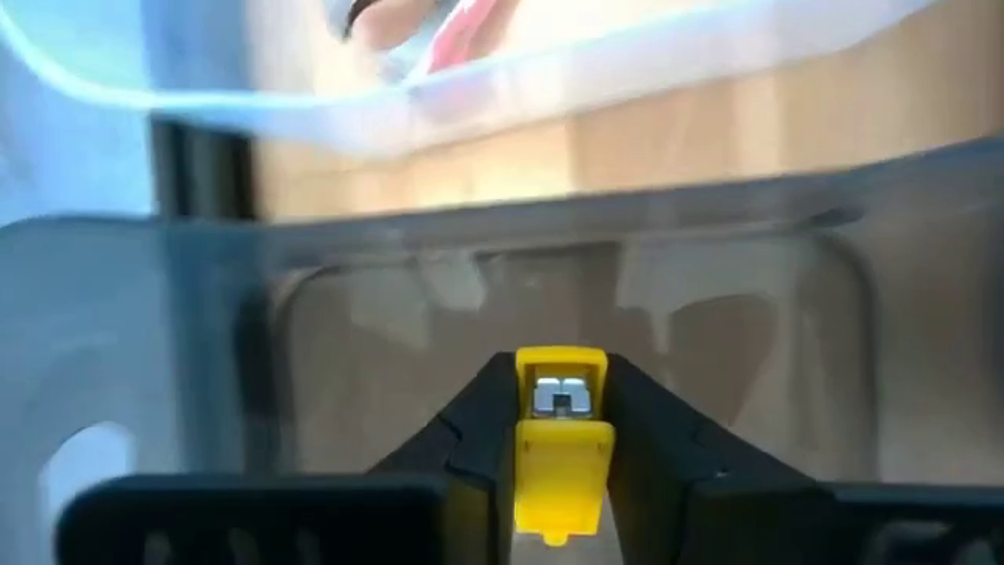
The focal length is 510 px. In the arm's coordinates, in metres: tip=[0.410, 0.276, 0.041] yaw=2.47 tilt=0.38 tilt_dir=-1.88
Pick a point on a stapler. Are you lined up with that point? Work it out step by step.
Stapler: pixel (560, 448)
Going straight down, the gripper lands at: (553, 376)
Offset right in the picture ≈ 0.003 m
Offset up in the picture ≈ -0.007 m
Picture right, in the arm's axes = (cos(yaw), sin(yaw)) = (cos(2.47), sin(2.47)) = (-0.783, 0.622)
Picture up, in the arm's axes = (-sin(yaw), cos(yaw)) = (-0.622, -0.783)
Move = offset right * picture right + offset up * picture up = 0.003 * (-0.783, 0.622) + (-0.007) * (-0.622, -0.783) = (0.002, 0.007) m
Target = tip + move = (0.410, 0.276) + (0.002, 0.007) = (0.412, 0.283) m
Distance to move = sqrt(0.002^2 + 0.007^2) = 0.007 m
Lined up (within 0.02 m)? 0.007 < 0.02, so yes
